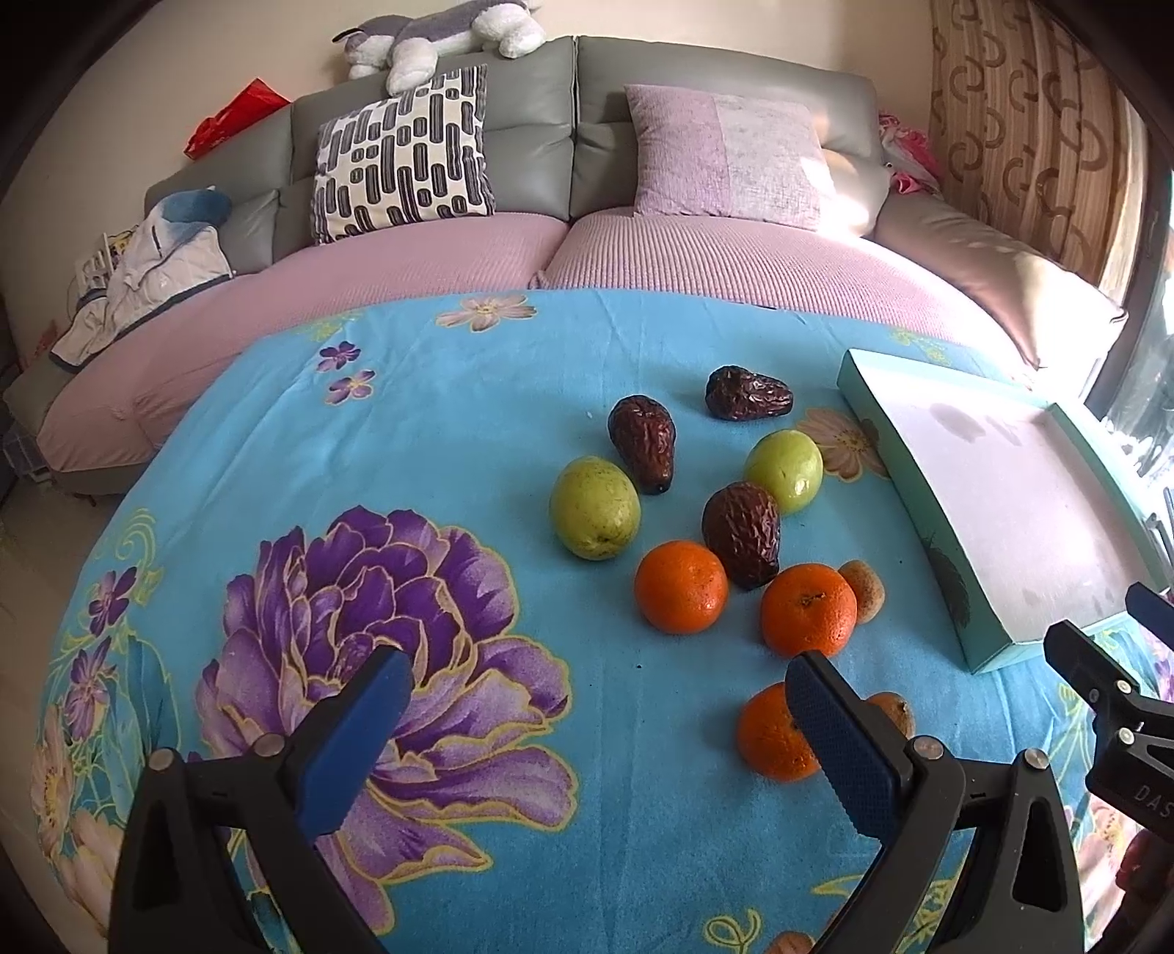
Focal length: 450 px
(1) If the wrist camera were aimed at the large green fruit near (593,498), which way should it pan to aim at the round orange fruit near (772,743), left or right?
A. right
B. left
Solution: A. right
(2) After rotating the photo 90 degrees counterclockwise, is the round orange fruit near (772,743) lower or higher than the large green fruit near (593,498)?
A. lower
B. higher
Solution: B. higher
(3) If the two were slid sideways, each keeping its distance from the camera, until they overlapped in the picture, which of the large green fruit near (593,498) or the round orange fruit near (772,743) would be partly hidden?
A. the large green fruit
B. the round orange fruit
Solution: A. the large green fruit
(4) Would it be a mistake to say the large green fruit near (593,498) is farther from the camera than the round orange fruit near (772,743)?
A. no
B. yes
Solution: A. no
